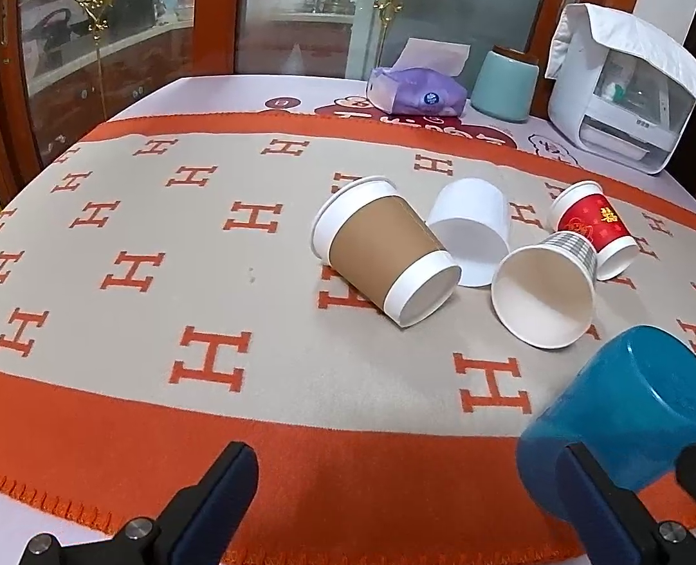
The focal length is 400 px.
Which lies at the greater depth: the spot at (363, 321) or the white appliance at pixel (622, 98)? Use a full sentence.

Of the spot at (363, 321) and the white appliance at pixel (622, 98), the camera is farther from the white appliance at pixel (622, 98).

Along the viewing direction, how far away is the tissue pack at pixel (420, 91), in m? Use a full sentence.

The tissue pack at pixel (420, 91) lies at roughly 0.556 meters from the camera.

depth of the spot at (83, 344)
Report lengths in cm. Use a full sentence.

The camera sees the spot at (83, 344) at a depth of 22.3 centimeters.

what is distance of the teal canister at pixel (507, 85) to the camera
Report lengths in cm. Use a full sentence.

Looking through the camera, the teal canister at pixel (507, 85) is about 59.9 centimeters away.

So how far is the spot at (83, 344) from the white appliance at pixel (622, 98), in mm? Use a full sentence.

As the crow flies, the spot at (83, 344) to the white appliance at pixel (622, 98) is 814 millimeters.

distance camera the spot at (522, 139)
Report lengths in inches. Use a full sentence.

The estimated depth of the spot at (522, 139) from the camera is 23.0 inches.

